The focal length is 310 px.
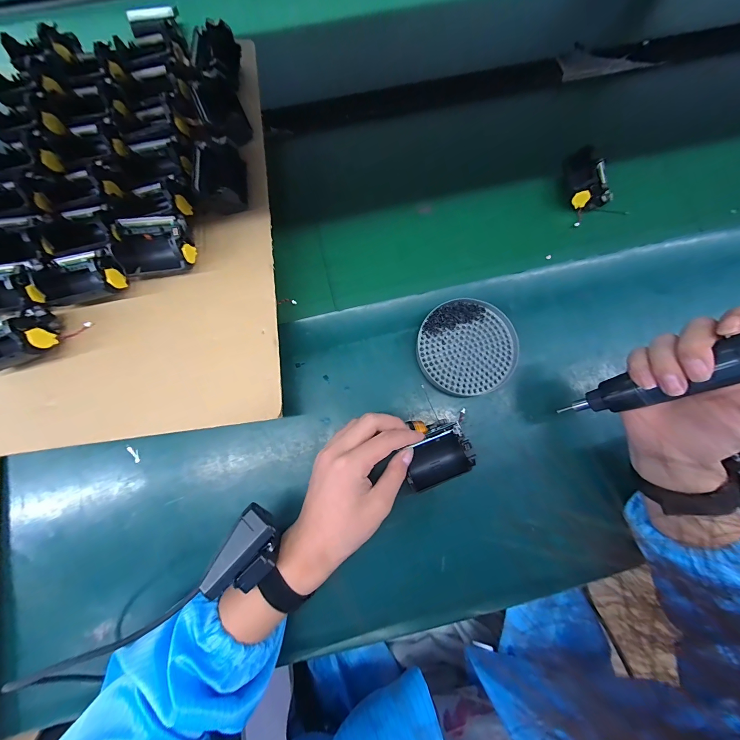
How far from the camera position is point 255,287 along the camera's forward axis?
34.5 centimetres

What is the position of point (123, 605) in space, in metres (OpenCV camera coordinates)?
(-0.269, 0.257, 0.341)

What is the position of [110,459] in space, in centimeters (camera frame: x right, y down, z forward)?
(-29.1, 10.0, 35.0)

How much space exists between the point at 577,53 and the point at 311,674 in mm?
956

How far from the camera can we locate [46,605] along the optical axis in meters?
0.333

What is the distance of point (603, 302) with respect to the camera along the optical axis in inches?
15.54

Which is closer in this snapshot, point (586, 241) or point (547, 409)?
point (547, 409)

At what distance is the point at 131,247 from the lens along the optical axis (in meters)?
0.337

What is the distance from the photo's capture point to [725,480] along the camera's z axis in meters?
0.260

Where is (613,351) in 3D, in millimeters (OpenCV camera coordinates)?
(296, -23, 380)

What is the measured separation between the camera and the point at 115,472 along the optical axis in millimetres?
352

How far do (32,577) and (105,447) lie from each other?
0.151 metres

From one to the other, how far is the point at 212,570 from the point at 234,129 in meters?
0.455

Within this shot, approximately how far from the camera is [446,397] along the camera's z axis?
1.206 feet

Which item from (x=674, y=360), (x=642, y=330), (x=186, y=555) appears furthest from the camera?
(x=642, y=330)

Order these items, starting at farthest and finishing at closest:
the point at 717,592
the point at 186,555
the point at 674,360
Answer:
1. the point at 186,555
2. the point at 717,592
3. the point at 674,360

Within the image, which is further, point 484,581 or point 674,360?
point 484,581

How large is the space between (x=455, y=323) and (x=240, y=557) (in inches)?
12.47

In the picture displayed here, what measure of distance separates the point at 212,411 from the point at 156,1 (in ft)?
2.428

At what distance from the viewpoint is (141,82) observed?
37.8 centimetres

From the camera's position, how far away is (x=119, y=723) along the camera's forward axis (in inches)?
9.36

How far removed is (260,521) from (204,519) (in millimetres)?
129
